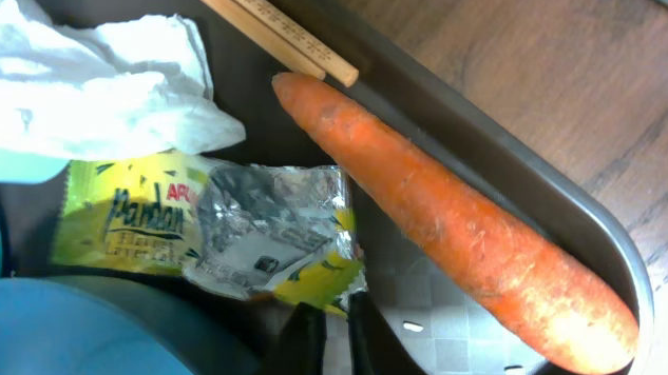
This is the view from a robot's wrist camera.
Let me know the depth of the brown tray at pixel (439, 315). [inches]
The brown tray at pixel (439, 315) lies at roughly 4.9 inches from the camera.
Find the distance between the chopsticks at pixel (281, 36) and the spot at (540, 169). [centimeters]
The spot at (540, 169) lies at a distance from the chopsticks at pixel (281, 36) of about 9.9 centimeters.
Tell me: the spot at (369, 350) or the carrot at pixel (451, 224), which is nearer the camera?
Looking at the spot at (369, 350) and the carrot at pixel (451, 224), what sits nearer the lens is the spot at (369, 350).
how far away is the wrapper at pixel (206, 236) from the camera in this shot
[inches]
The depth of the wrapper at pixel (206, 236) is 5.2 inches.
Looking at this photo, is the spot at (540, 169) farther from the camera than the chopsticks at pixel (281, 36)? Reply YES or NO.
NO
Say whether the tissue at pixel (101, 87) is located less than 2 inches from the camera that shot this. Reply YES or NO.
NO
